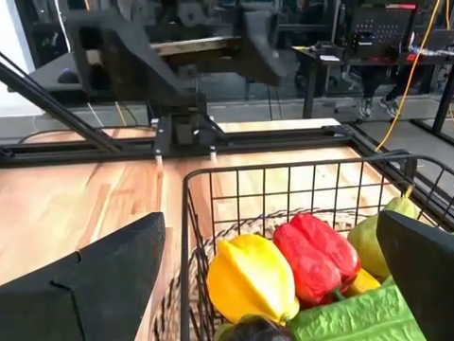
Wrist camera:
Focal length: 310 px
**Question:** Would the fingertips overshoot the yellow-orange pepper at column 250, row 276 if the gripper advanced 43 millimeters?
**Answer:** No

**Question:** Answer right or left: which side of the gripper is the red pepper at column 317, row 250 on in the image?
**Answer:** Right

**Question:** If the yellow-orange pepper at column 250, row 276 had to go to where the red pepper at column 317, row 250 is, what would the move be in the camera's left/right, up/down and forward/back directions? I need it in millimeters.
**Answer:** 59 millimeters to the right / 15 millimeters up / 23 millimeters forward

